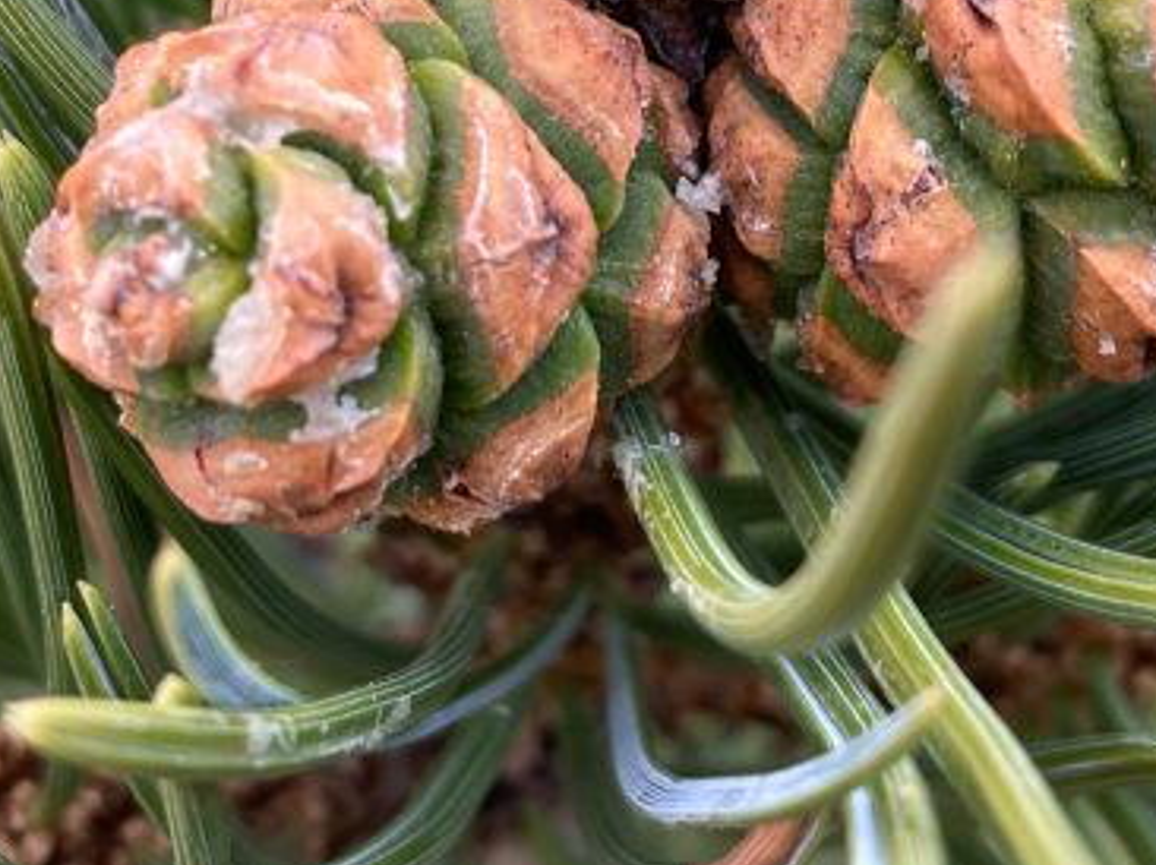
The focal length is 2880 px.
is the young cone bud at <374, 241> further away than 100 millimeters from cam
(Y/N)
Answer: N
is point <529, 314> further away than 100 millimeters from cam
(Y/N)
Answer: N
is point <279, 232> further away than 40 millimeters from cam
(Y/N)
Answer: Y
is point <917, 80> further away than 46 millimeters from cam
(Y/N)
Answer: Y
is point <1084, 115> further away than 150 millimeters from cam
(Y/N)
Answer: N
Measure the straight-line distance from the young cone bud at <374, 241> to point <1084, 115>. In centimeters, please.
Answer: 2.2 centimeters
